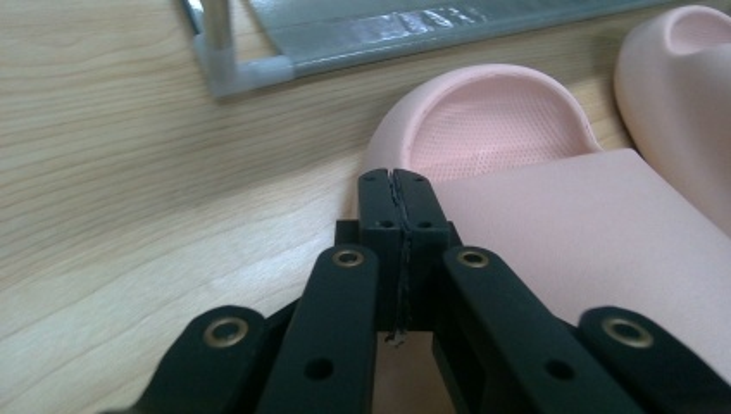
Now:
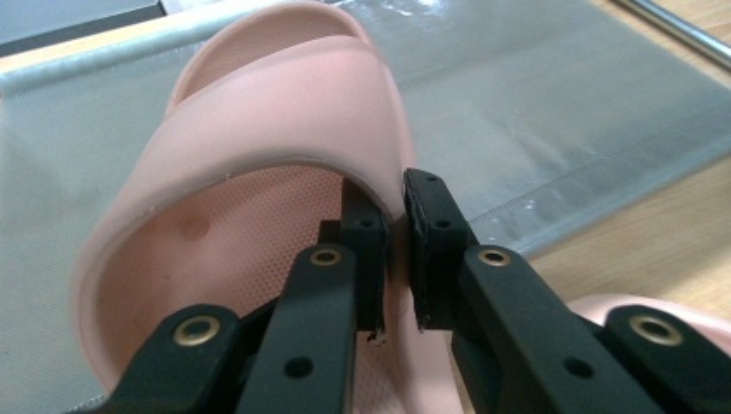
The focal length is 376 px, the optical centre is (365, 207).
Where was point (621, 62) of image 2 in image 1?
out of view
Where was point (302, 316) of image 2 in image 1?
on the gripper
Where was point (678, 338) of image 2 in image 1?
on the gripper
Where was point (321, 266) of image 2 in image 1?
on the gripper
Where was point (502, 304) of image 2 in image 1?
on the gripper
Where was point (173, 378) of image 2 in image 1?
on the gripper
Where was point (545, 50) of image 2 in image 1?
out of view
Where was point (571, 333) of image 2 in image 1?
on the gripper
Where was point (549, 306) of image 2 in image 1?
on the gripper
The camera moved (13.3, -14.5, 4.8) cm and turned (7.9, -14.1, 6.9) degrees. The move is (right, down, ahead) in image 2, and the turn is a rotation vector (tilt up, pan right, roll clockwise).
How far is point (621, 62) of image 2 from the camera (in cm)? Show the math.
Match in image 1: out of view, so can't triangulate
Estimated depth ≈ 25.4 cm
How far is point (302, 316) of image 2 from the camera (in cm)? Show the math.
Match in image 1: it moves with the camera, so can't triangulate
Estimated depth ≈ 6.0 cm
